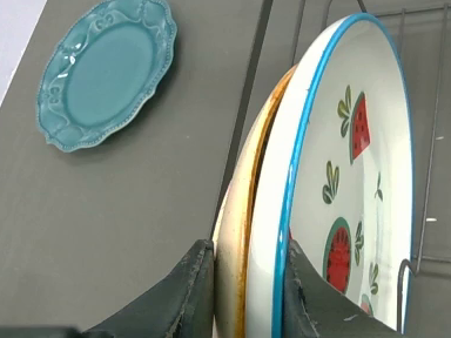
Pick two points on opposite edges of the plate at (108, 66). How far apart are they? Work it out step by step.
Physical size ≈ 20.3 cm
Edges: (46, 139), (163, 0)
Size in pixels = √((163 − 46)² + (139 − 0)²) = 182 px
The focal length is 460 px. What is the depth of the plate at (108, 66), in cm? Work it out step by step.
Distance from the camera = focal length × physical size ÷ size in pixels = 460 × 20.3 ÷ 182 = 51.3 cm
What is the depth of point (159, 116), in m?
0.48
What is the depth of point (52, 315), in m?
0.46
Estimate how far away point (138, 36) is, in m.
0.53
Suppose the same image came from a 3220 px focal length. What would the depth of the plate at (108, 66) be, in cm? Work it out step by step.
Distance from the camera = focal length × physical size ÷ size in pixels = 3220 × 20.3 ÷ 182 = 359.2 cm
